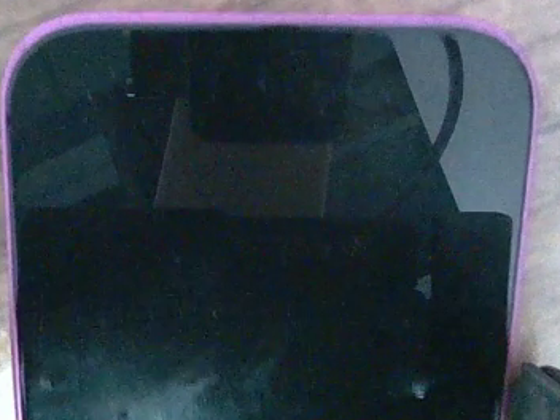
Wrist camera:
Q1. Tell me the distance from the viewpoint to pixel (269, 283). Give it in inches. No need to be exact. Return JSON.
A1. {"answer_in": 3}

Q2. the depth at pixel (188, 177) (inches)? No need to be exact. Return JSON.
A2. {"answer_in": 3}

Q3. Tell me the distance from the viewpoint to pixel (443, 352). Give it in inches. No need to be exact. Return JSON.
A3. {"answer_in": 4}

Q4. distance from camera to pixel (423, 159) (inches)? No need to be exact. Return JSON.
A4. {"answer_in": 3}

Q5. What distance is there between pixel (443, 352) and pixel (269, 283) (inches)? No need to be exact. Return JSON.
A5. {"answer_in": 1}

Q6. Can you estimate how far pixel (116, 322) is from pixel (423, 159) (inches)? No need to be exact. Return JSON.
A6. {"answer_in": 2}

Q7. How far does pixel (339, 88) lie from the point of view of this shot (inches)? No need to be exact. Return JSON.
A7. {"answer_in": 3}

